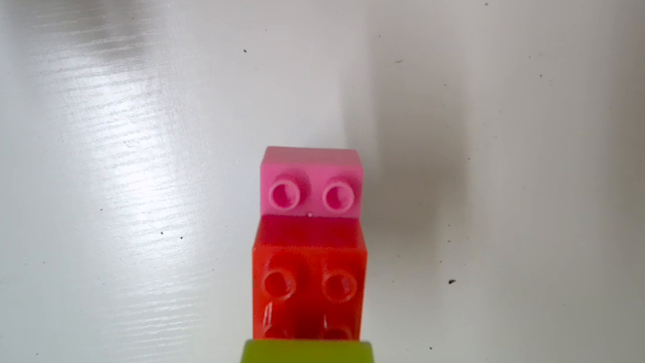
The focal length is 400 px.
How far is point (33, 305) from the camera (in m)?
0.250
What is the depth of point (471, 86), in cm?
20.9
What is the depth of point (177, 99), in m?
0.209
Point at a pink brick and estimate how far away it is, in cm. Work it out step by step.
Position in the image: (312, 178)
Edge pixels: (261, 180), (362, 184)
Size in pixels = √((362 - 261)² + (184 - 180)²) = 101 px
True size ≈ 2.9 cm
Depth = focal length · true size / size in pixels = 400 · 2.9 / 101 = 11.5 cm
